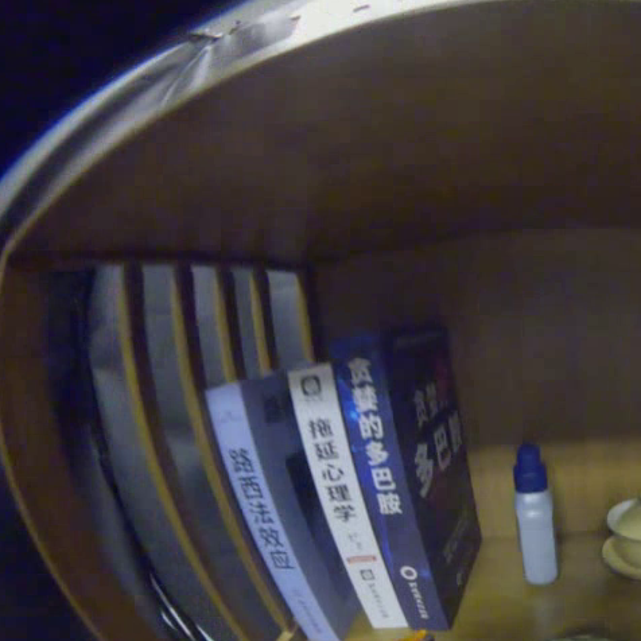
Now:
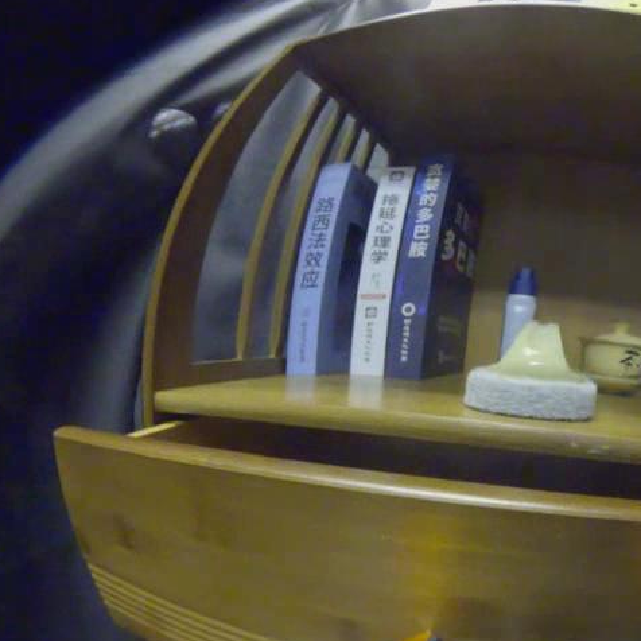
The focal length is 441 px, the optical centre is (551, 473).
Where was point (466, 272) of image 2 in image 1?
[454, 455]
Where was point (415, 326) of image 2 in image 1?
[423, 587]
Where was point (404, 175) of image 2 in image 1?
[321, 383]
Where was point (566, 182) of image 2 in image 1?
[545, 270]
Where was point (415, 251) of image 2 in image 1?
[386, 506]
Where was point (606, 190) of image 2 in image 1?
[602, 272]
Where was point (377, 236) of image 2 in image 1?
[329, 486]
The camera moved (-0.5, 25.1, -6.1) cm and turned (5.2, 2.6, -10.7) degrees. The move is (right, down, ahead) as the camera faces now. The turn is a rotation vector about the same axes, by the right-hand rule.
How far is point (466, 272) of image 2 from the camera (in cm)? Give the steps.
In image 1: (454, 455)
Lens distortion: too large to triangulate
Depth by eye ≈ 43.9 cm
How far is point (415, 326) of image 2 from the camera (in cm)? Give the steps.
In image 1: (423, 587)
Lens distortion: too large to triangulate
Depth by eye ≈ 35.5 cm
